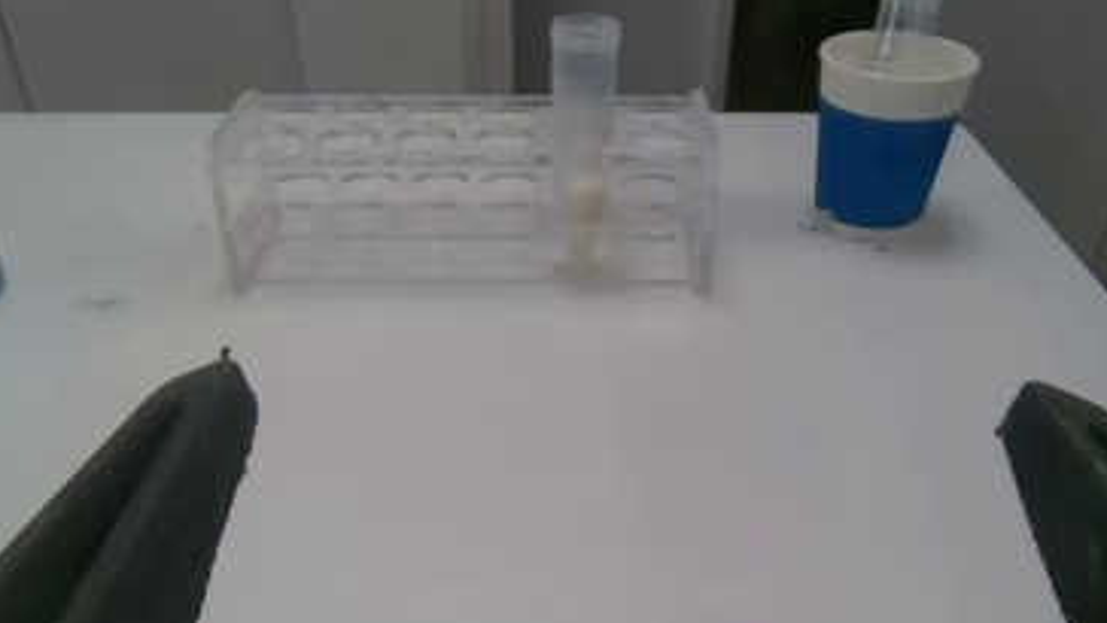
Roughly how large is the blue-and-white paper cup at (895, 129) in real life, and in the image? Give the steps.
Physical size: about 9.0 cm
Edges: (891, 225), (900, 46)
Apparent size = sqrt((900 - 891)^2 + (225 - 46)^2) = 179 px
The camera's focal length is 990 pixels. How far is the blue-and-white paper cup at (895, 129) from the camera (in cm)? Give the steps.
Distance = focal length * physical size / apparent size = 990 * 9.0 / 179 = 49.8 cm
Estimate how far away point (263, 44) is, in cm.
134.5
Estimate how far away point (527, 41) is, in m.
1.303
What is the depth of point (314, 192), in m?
0.483
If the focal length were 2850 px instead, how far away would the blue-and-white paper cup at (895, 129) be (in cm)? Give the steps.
Distance = focal length * physical size / apparent size = 2850 * 9.0 / 179 = 143.3 cm
